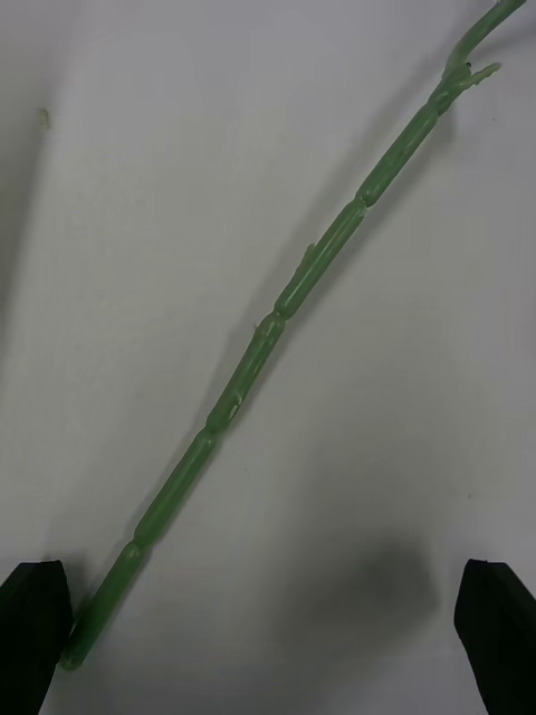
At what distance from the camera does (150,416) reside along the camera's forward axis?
4.37 inches

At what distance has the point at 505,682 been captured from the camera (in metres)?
0.08

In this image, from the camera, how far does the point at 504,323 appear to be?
0.12 meters

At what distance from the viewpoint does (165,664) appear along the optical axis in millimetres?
107

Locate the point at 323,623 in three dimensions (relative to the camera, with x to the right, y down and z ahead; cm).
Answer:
(1.5, 6.8, 11.1)

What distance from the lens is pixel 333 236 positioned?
11.6 centimetres

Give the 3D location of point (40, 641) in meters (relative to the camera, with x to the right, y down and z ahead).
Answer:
(-0.046, 0.059, 0.089)

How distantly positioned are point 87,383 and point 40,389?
12 millimetres

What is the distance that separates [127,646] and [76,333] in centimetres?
7.9

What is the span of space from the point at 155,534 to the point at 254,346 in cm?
5.3

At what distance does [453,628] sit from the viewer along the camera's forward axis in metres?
0.11

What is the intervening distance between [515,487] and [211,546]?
8.3 cm

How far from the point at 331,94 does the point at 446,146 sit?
0.118ft

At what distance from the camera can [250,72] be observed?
0.12m

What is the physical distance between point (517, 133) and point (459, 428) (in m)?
0.09

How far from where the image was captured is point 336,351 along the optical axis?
11.7cm

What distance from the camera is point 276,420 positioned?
114mm

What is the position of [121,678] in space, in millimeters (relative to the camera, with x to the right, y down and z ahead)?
(-35, 79, 106)
